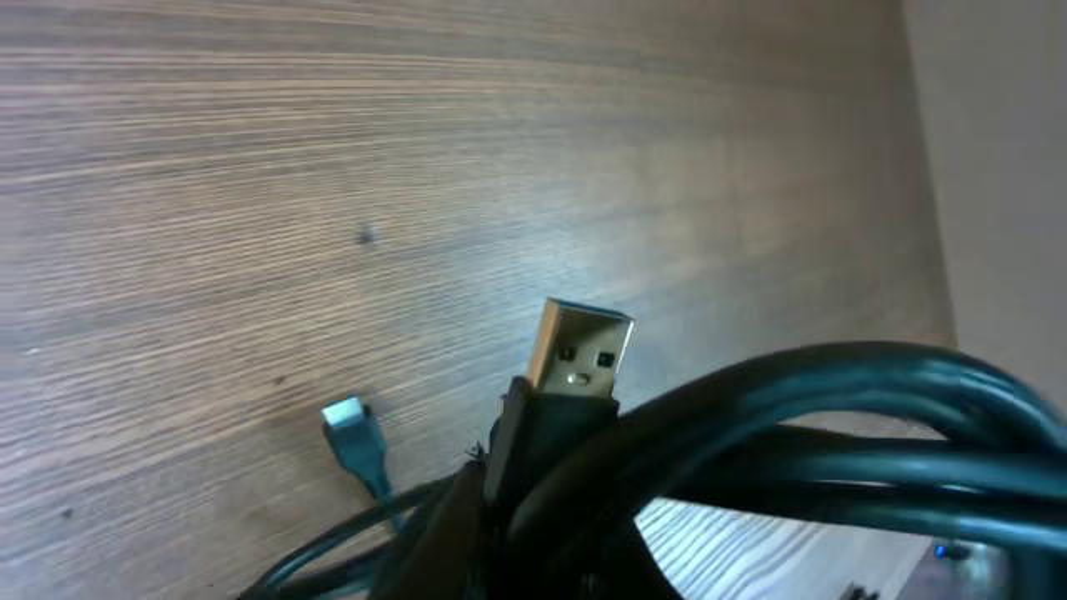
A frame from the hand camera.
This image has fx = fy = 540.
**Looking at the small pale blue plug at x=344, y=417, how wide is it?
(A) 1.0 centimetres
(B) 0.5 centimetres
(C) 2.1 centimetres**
C

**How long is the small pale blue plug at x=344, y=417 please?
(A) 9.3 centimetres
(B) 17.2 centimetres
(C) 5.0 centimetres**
C

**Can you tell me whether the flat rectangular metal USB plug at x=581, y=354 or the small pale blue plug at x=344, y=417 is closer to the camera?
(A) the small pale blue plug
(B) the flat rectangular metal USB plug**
B

